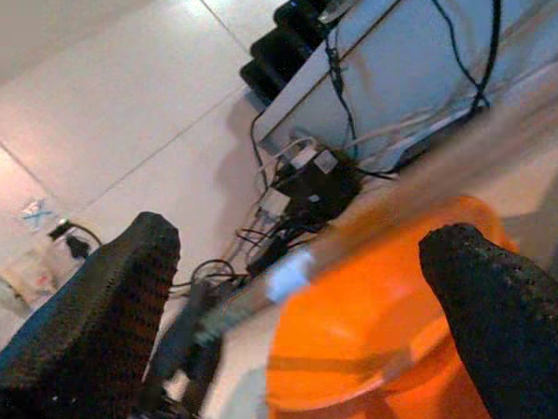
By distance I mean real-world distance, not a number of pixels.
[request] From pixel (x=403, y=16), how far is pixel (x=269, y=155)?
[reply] Going straight from pixel (x=403, y=16) to pixel (x=269, y=155) covers 47.9 cm.
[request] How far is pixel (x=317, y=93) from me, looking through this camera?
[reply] By my estimate, pixel (x=317, y=93) is 64.1 cm from the camera.
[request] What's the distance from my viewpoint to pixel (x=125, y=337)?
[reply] Pixel (x=125, y=337) appears at a camera distance of 7.0 cm.
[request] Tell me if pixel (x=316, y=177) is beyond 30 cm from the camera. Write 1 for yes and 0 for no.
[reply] 1
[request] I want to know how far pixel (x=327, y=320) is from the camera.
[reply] From the viewpoint of this photo, pixel (x=327, y=320) is 31.7 cm away.
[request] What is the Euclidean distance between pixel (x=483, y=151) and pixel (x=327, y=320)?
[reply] Between pixel (x=483, y=151) and pixel (x=327, y=320), the distance is 25.0 cm.
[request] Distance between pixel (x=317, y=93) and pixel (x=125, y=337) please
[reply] From pixel (x=317, y=93) to pixel (x=125, y=337) it is 62.1 cm.
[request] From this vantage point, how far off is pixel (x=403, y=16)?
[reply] The distance from the camera to pixel (x=403, y=16) comes out to 44.0 cm.
